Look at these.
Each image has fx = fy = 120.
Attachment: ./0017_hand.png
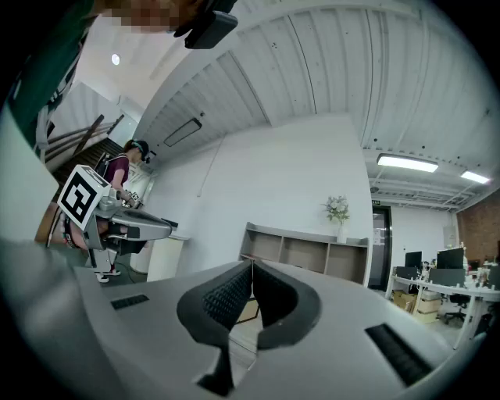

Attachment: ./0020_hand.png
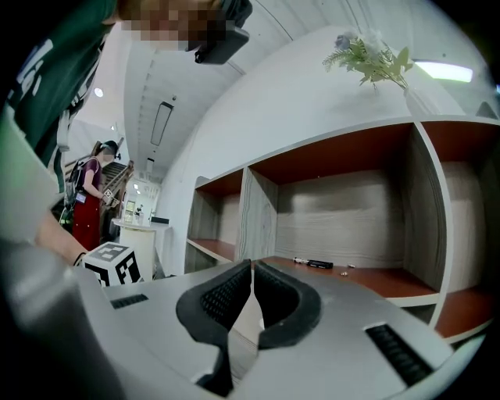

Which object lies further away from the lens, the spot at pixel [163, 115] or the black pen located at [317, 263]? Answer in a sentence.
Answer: The spot at pixel [163, 115] is more distant.
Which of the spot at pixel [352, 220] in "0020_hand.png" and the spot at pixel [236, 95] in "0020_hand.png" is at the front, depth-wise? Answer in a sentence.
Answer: The spot at pixel [352, 220] in "0020_hand.png" is nearer.
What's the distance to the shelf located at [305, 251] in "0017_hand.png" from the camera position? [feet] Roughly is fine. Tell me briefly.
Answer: Estimated at 3 feet.
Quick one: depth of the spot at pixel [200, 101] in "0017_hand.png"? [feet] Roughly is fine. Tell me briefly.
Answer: Somewhere near 5 feet.
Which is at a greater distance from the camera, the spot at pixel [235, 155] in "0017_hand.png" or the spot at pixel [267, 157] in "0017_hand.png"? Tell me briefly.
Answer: The spot at pixel [235, 155] in "0017_hand.png".
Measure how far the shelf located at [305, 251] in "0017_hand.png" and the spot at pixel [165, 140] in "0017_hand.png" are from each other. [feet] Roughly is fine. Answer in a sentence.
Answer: It's about 10 feet.
